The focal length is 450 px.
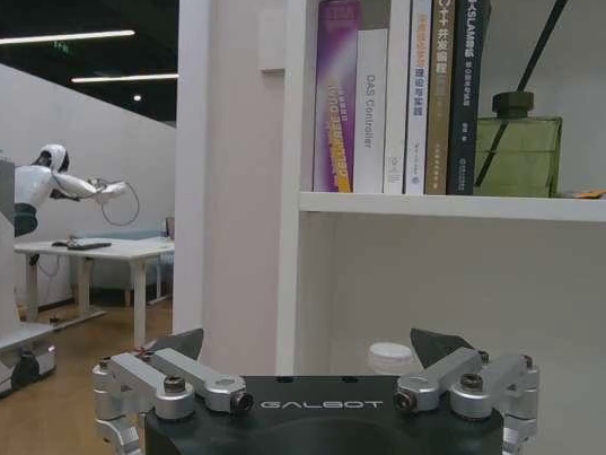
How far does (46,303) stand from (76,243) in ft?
2.649

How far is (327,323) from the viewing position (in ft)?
2.055

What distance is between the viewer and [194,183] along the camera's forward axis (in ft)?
2.281

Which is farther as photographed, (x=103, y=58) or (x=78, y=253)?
(x=103, y=58)

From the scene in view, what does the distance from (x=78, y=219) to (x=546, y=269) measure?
4.112 metres

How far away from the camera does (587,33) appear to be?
1.891 feet

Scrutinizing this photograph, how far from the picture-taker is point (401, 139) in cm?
44.9

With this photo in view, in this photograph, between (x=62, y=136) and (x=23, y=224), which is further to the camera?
(x=62, y=136)

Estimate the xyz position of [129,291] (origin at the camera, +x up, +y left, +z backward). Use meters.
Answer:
(-0.609, 1.649, -4.099)

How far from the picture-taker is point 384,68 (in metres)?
0.454

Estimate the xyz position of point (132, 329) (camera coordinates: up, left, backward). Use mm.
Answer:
(-803, 1349, -3414)

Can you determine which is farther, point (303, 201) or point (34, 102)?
point (34, 102)

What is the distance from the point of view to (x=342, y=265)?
654 millimetres

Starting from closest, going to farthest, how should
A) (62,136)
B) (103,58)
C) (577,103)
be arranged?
(577,103)
(62,136)
(103,58)

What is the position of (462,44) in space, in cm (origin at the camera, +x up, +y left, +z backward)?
(17.6, -15.3, -43.3)

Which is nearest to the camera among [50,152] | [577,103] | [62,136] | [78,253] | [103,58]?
[577,103]

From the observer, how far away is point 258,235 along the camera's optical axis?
2.237 ft

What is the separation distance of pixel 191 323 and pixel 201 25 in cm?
47.1

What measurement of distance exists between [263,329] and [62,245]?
303.5 cm

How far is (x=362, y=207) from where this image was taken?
0.407 metres

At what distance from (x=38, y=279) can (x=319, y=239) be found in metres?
3.772

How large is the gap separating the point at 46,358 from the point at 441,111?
2753 mm

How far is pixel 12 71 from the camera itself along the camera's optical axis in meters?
3.447
